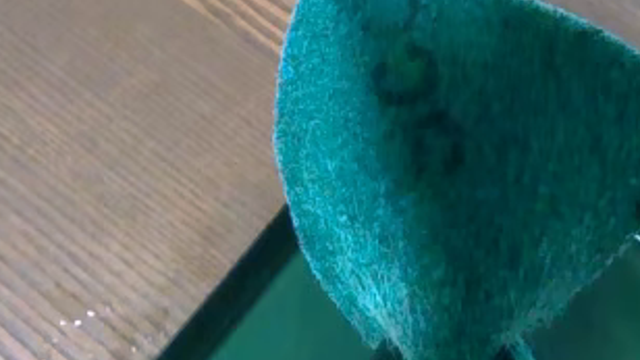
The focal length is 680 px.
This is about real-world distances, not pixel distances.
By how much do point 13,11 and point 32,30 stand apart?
0.59 inches

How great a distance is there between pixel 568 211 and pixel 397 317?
0.03 metres

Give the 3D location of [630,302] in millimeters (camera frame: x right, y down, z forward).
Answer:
(140, 56, 288)

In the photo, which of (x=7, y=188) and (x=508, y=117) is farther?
(x=7, y=188)

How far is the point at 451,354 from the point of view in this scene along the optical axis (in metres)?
0.08

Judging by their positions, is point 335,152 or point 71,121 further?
point 71,121

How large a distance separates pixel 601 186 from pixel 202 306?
209mm

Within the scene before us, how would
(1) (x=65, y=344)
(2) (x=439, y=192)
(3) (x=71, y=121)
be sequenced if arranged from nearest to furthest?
(2) (x=439, y=192)
(1) (x=65, y=344)
(3) (x=71, y=121)

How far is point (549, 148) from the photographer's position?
0.265 ft

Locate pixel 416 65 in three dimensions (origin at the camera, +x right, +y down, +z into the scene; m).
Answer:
(0.012, -0.014, 0.084)

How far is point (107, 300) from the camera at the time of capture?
0.31m

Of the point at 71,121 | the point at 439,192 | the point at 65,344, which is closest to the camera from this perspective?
the point at 439,192

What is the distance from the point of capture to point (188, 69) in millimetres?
342

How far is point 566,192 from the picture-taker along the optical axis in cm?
8.0

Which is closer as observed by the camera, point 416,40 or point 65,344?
point 416,40

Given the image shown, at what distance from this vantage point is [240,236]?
0.31m

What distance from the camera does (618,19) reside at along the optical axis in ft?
1.12

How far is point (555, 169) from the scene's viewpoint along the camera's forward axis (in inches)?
3.17

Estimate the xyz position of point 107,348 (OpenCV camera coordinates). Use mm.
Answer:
(-85, 68, 300)

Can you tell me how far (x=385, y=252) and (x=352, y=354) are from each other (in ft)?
0.71

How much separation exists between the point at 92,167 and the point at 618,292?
0.802 feet

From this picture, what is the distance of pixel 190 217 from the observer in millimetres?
317

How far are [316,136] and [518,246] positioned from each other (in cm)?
3.1
